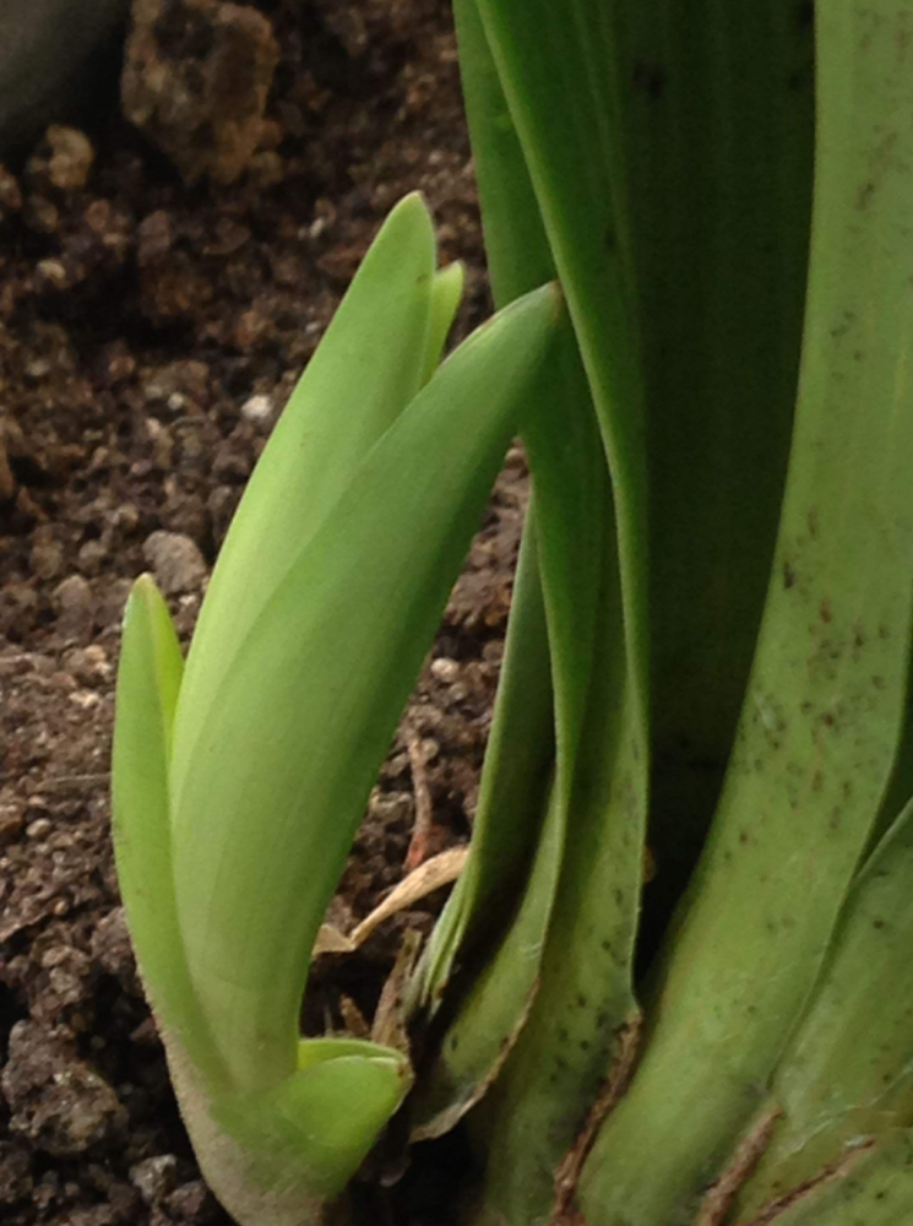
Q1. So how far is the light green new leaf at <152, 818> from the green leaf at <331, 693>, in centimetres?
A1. ~2.8 centimetres

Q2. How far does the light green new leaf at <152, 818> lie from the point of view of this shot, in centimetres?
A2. About 19.9 centimetres from the camera.

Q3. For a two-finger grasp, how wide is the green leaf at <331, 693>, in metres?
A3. Approximately 0.015 metres.

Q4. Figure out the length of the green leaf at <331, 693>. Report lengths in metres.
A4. About 0.069 metres, I think.

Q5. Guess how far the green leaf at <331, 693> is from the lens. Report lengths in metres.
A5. Roughly 0.182 metres.

